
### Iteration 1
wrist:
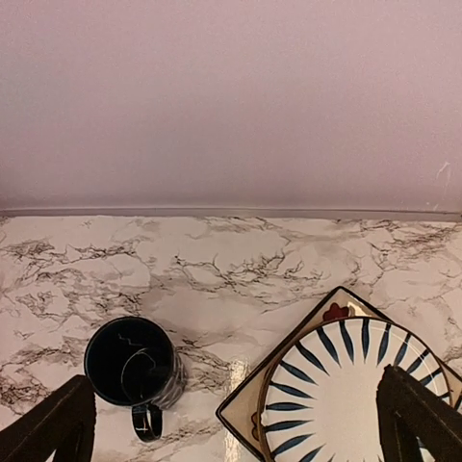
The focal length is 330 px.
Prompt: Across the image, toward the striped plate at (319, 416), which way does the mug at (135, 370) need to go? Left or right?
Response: right

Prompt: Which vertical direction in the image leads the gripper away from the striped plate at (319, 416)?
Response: up


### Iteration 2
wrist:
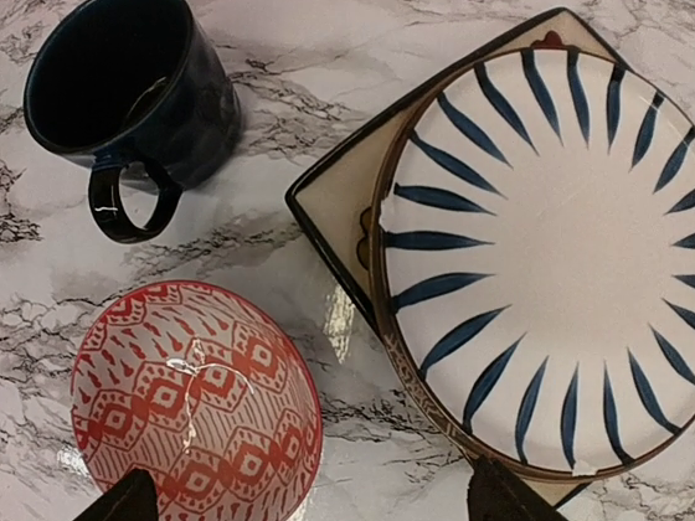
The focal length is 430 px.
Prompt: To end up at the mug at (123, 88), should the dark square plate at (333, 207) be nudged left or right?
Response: left

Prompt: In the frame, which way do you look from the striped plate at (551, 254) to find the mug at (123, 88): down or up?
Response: up

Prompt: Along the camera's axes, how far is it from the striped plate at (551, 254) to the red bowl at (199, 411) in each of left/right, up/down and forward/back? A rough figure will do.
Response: left by 7 inches, then down by 3 inches, then forward by 2 inches

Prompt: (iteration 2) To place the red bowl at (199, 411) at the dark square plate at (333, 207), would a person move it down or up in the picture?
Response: up


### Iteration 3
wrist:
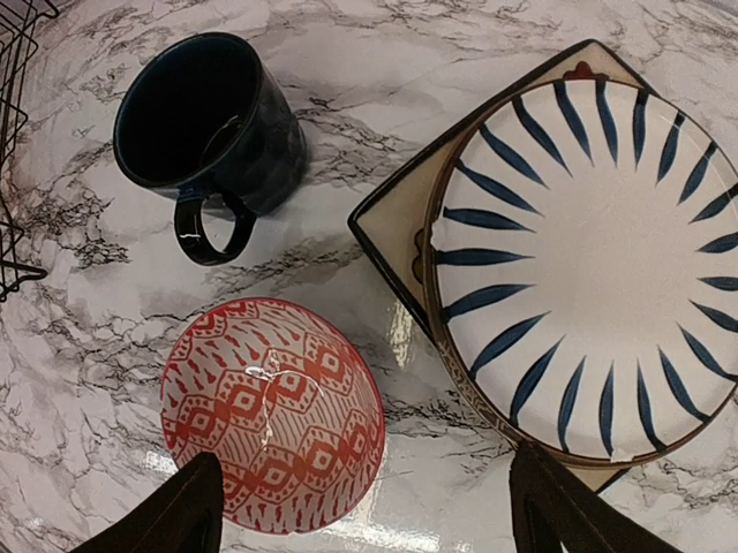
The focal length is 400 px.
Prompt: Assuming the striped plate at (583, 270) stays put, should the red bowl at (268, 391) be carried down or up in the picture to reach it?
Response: up

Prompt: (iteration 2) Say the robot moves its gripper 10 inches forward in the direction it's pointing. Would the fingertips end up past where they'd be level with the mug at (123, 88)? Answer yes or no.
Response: yes

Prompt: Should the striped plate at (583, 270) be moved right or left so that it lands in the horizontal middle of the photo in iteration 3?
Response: left

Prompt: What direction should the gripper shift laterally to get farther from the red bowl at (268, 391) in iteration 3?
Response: right

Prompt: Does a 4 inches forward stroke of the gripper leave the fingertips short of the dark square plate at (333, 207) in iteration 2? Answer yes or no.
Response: yes

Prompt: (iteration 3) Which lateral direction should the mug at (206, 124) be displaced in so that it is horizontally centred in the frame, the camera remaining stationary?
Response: right

